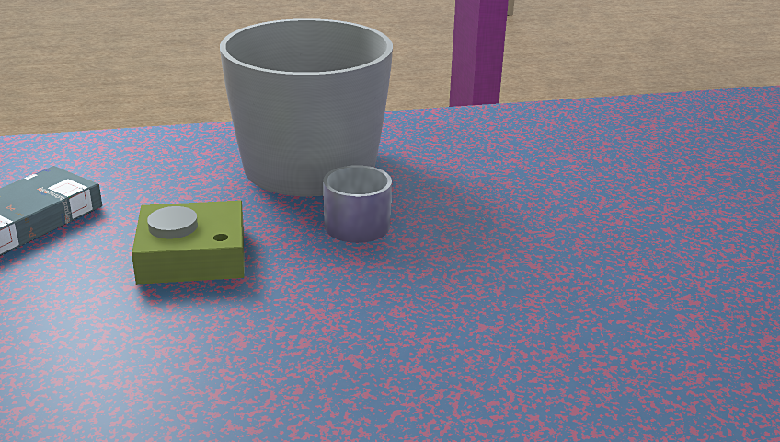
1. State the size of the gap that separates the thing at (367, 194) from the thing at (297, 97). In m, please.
0.021
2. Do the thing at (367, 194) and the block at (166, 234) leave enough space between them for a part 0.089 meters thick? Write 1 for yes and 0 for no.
0
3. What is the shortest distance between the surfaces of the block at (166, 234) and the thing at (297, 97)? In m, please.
0.051
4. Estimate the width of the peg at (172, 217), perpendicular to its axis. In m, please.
0.030
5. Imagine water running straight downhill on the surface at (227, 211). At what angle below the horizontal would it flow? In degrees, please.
0
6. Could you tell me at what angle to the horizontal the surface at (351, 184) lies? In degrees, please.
90
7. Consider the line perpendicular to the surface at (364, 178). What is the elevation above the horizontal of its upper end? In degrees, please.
0
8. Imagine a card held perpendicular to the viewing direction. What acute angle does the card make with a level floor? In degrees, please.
60
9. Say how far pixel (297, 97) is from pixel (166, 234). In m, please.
0.127
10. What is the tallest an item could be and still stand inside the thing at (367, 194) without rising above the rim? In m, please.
0.032
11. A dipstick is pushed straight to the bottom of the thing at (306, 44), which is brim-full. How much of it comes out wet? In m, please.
0.091
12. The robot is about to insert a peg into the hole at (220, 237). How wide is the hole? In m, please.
0.009
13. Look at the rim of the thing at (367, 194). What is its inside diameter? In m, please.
0.040
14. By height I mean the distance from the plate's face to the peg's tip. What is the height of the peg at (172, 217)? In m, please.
0.006
